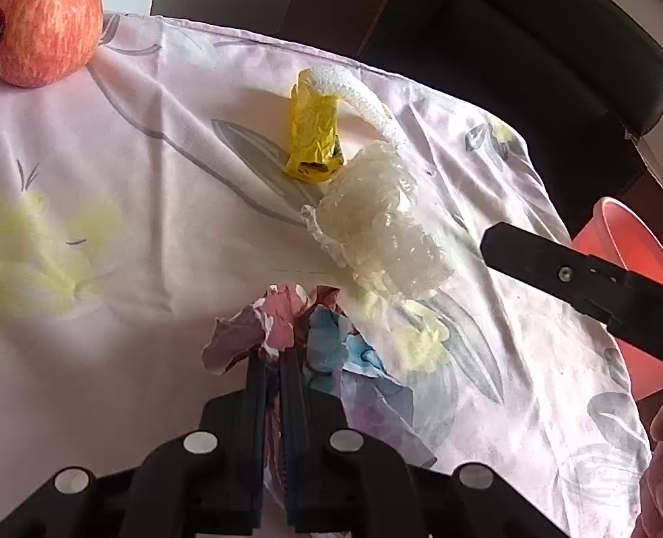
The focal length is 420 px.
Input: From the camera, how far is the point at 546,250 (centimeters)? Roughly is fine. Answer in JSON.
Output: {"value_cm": 14}
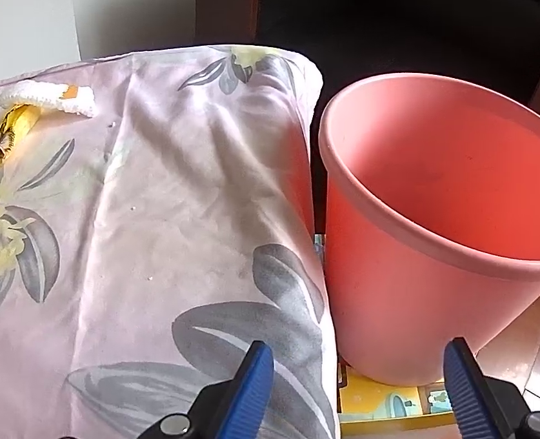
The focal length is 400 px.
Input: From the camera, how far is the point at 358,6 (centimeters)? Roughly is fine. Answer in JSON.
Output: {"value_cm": 98}
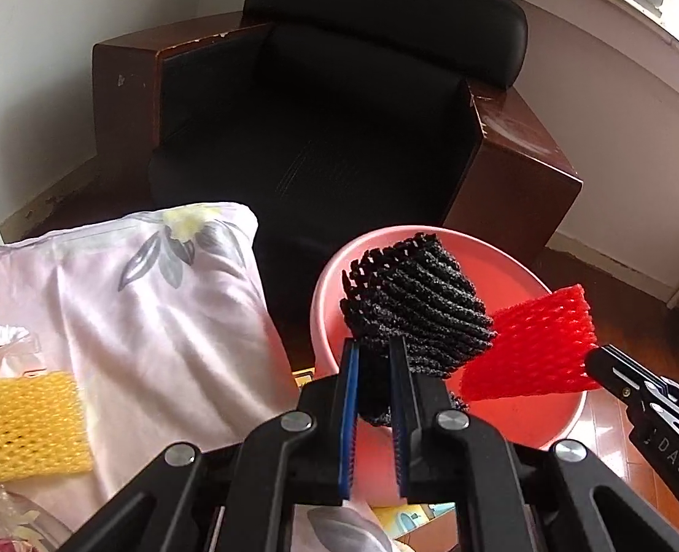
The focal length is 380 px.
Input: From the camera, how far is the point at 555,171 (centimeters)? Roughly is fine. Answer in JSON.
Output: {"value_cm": 48}
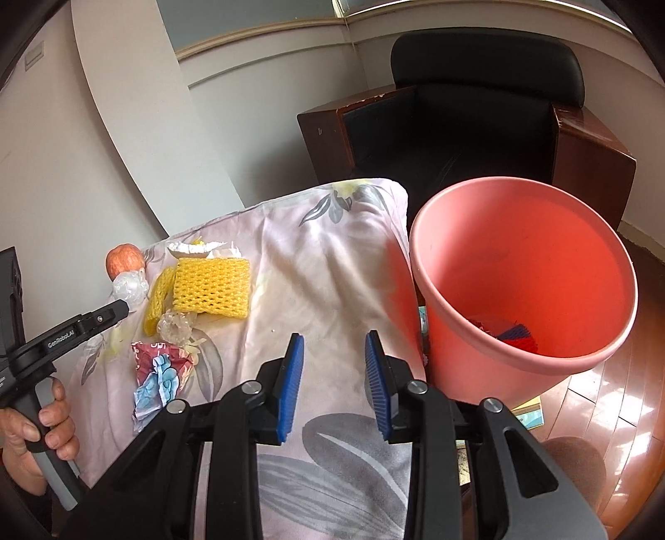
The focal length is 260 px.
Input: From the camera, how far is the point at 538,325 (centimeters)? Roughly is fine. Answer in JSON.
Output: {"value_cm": 28}
